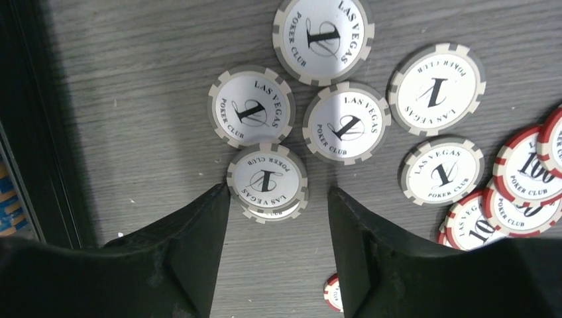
Prompt: please estimate depth for the spot at x=166, y=289
Tell me briefly.
Response: About 72 millimetres from the camera.

Prompt: please estimate depth for the spot at x=504, y=153
Tell me briefly.
Response: About 130 millimetres from the camera.

Prompt: please estimate depth for the spot at x=490, y=107
Tell me briefly.
Response: About 126 millimetres from the camera.

Prompt: please estimate depth for the spot at x=462, y=110
Tell me briefly.
Response: About 125 millimetres from the camera.

